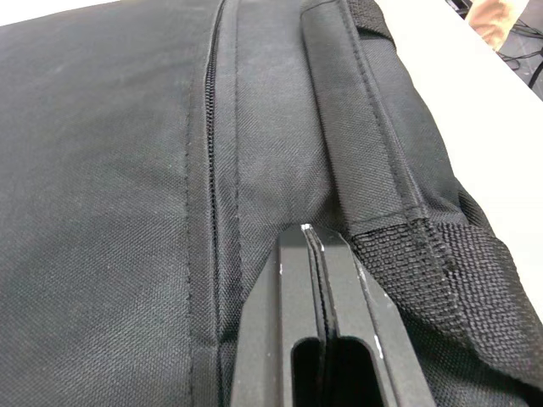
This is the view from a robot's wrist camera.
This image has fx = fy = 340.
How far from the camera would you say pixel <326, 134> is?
The camera is 0.113 meters from pixel <326, 134>.
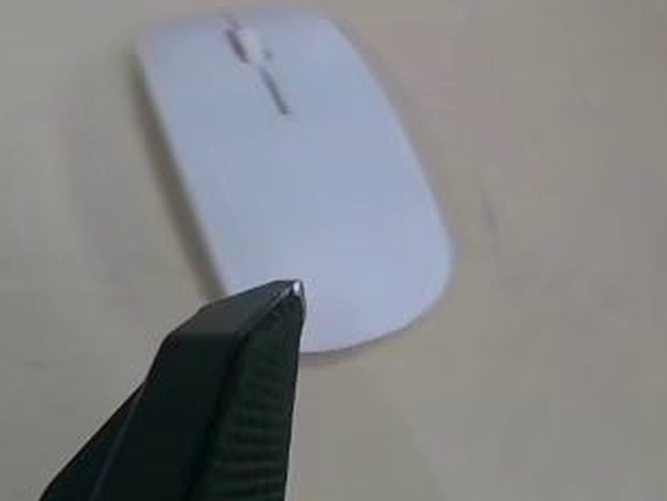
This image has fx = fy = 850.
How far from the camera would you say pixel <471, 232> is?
The camera is 0.225 meters from pixel <471, 232>.
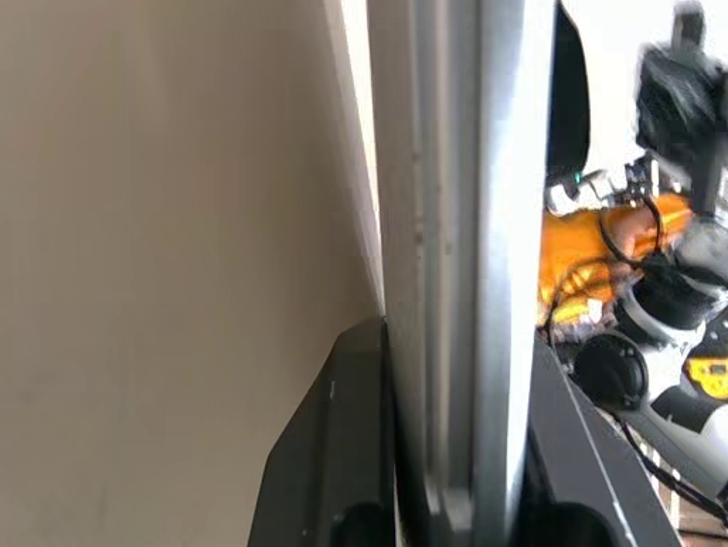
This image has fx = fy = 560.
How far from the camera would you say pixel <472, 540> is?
The camera is 0.061 meters from pixel <472, 540>.
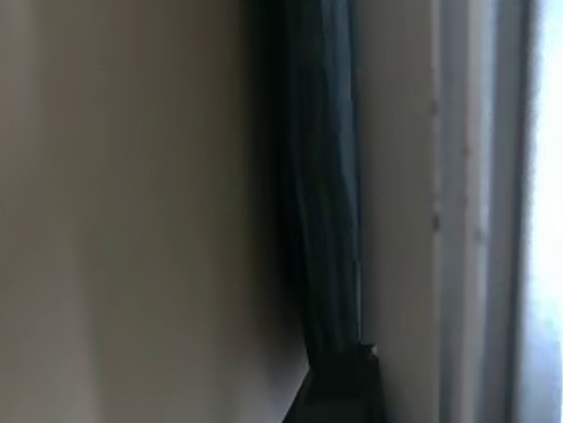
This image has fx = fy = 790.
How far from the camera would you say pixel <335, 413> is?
The camera is 0.072 meters from pixel <335, 413>.
